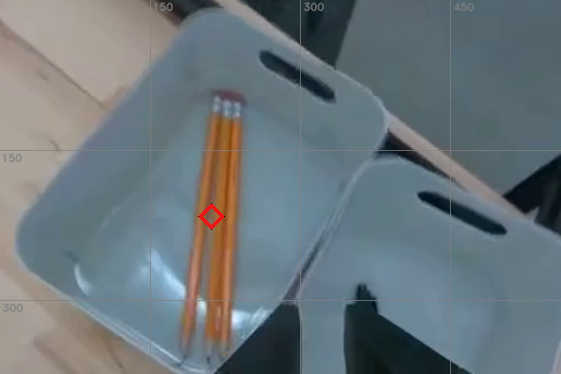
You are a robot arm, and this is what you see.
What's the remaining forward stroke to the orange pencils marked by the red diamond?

about 24.1cm

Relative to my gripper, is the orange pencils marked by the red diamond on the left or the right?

left

